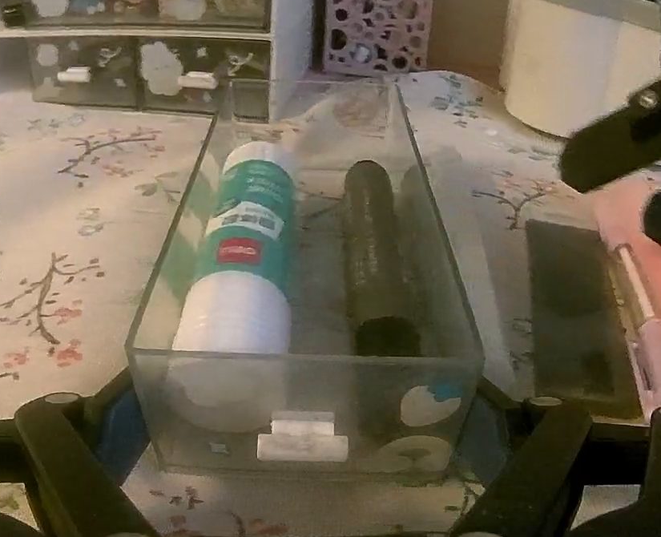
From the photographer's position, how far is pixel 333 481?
0.457 feet

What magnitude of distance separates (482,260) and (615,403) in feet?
0.25

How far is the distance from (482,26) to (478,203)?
0.21m

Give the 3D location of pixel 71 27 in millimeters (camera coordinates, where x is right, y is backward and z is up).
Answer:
(-138, -280, 127)

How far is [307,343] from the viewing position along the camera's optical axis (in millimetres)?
168

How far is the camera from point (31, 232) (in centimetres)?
21.0

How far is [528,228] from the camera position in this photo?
0.23 m

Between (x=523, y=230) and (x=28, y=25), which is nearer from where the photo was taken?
(x=523, y=230)

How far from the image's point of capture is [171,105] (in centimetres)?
29.9

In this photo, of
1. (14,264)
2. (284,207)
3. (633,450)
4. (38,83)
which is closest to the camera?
(633,450)

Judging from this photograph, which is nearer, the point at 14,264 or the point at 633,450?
the point at 633,450

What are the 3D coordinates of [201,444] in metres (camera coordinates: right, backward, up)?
(-0.028, -0.127, -0.039)

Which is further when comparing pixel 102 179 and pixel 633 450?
pixel 102 179

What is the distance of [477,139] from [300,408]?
0.747 ft

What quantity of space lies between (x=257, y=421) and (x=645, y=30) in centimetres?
26.3

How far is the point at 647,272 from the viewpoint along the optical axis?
19.9cm

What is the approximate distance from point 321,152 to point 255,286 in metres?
0.14

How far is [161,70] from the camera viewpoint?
28.9 centimetres

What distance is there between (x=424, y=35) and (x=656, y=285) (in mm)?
228

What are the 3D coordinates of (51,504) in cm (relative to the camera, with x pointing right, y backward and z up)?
(-3.6, -6.7, -3.1)

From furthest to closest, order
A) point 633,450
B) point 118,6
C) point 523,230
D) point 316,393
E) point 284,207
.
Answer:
point 118,6
point 523,230
point 284,207
point 316,393
point 633,450

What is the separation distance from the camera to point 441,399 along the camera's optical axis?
0.12 m

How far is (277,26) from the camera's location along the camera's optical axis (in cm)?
27.3
